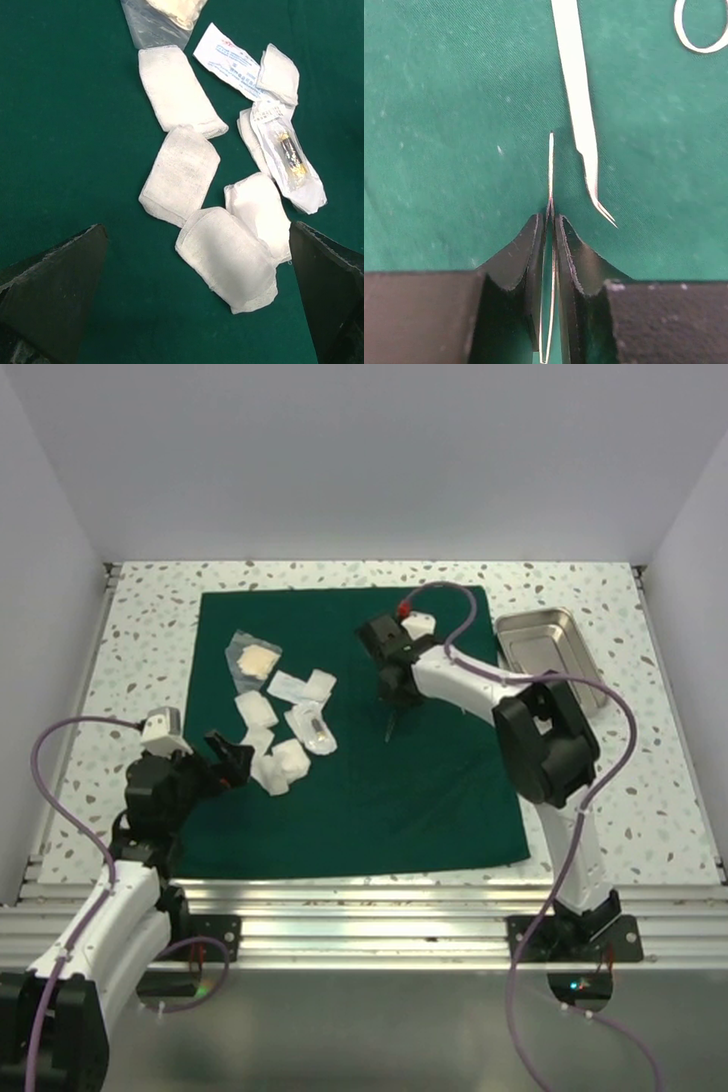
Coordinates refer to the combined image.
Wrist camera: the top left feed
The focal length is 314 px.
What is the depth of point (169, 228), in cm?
22.1
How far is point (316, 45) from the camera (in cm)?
38.4
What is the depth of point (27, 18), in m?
0.217
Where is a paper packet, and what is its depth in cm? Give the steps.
Pixel: (228, 57)
Edge pixels: (201, 38), (263, 92)
Size in pixels = √((263 − 201)² + (92 − 38)²) = 82 px
Real size ≈ 7.7 cm
Depth = focal length × real size ÷ size in pixels = 314 × 7.7 ÷ 82 = 29.5 cm
